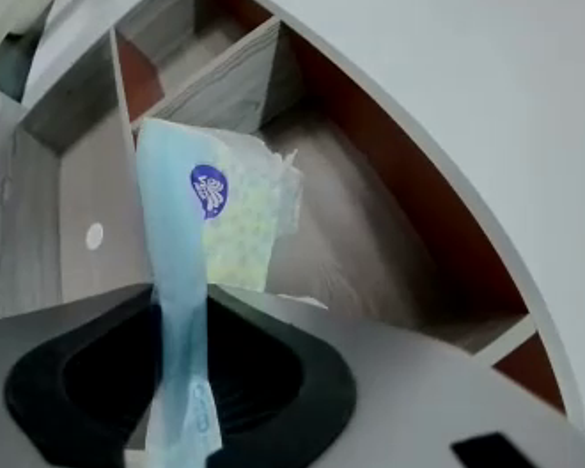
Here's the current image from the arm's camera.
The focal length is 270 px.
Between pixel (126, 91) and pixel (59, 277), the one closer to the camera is pixel (126, 91).
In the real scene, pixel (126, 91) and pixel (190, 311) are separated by 31.7 cm, point to point.
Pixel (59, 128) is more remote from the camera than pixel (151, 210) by 34.3 cm.
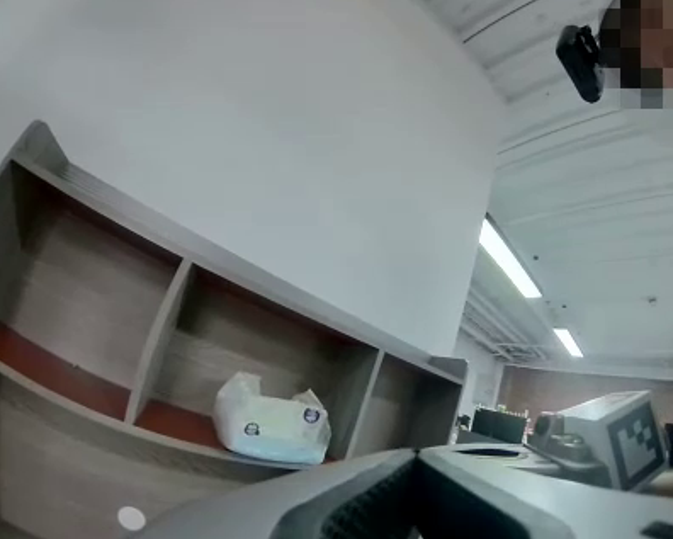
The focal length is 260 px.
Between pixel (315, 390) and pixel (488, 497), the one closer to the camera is pixel (488, 497).
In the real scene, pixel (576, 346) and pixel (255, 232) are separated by 425.0 cm, point to point.
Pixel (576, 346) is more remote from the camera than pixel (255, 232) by 203.2 cm.
